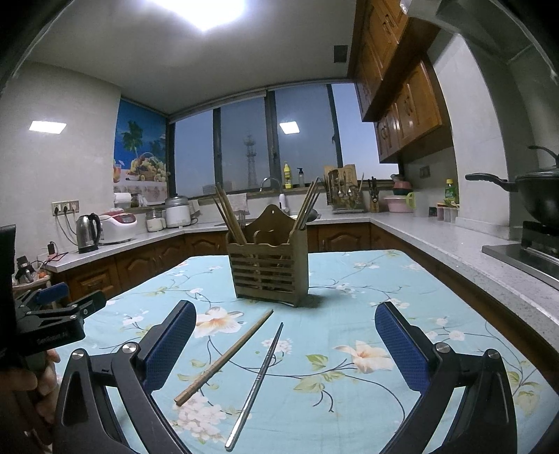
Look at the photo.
How far from the camera would you say the spot at pixel (x=261, y=96) is? Use m. Roughly is fine. Reply in plain English. -> Along the camera's viewing axis, the spot at pixel (x=261, y=96) is 2.0 metres out.
I need to know: is the spot at pixel (x=122, y=154) nearer the camera than the spot at pixel (x=224, y=160) is? Return a boolean. -> true
Depth of the spot at pixel (x=266, y=102) from the viewer? Use m. Roughly is fine. Reply in plain English. -> The scene depth at the spot at pixel (x=266, y=102) is 2.0 metres.
Depth-wise, the spot at pixel (x=443, y=163) or the spot at pixel (x=307, y=131): which comes first? Reply in plain English. -> Between the spot at pixel (x=443, y=163) and the spot at pixel (x=307, y=131), the lens is nearest to the spot at pixel (x=443, y=163).
Tell me how far it is between the spot at pixel (x=307, y=131) and the spot at pixel (x=266, y=102). Use m. Roughly is fine. Reply in plain English. -> As the crow flies, the spot at pixel (x=307, y=131) to the spot at pixel (x=266, y=102) is 0.6 metres.
Tell me the distance from the viewpoint to the spot at pixel (x=196, y=381). Use m. Roughly is fine. Reply in plain English. -> Along the camera's viewing axis, the spot at pixel (x=196, y=381) is 0.2 metres out.
Between the spot at pixel (x=224, y=160) and the spot at pixel (x=261, y=96), how far is it? Use m. Roughly is fine. Reply in plain English. -> The actual distance between the spot at pixel (x=261, y=96) and the spot at pixel (x=224, y=160) is close to 0.8 metres.
